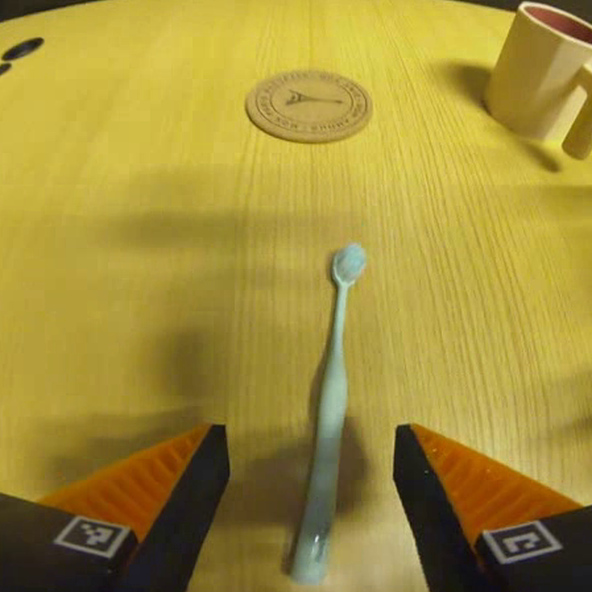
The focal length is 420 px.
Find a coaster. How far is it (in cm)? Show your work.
Position in the image: (309, 108)
Edges: (245, 106), (371, 106)
Size in the image = 371 − 245 = 126 px
Actual size ≈ 9.0 cm
Distance = focal length × actual size ÷ size in the image = 420 × 9.0 ÷ 126 = 30.0 cm
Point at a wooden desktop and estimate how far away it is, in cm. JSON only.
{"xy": [28, 289], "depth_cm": 18.6}
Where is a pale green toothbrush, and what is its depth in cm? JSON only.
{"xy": [328, 409], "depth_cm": 16.3}
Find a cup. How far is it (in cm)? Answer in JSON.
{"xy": [555, 78], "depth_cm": 23.4}
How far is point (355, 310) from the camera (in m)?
0.197
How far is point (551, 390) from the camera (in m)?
0.175
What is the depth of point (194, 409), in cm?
16.3
